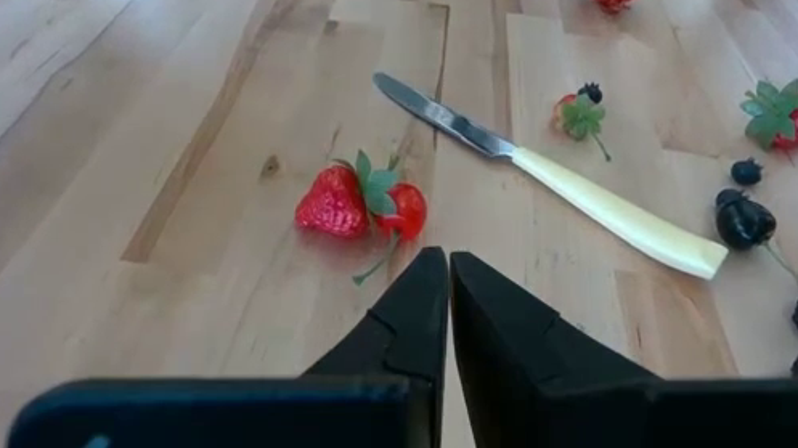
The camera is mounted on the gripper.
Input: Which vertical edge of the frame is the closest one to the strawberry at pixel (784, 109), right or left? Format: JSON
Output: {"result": "right"}
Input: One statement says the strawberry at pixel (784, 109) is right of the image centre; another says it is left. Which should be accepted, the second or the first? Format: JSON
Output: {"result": "the first"}
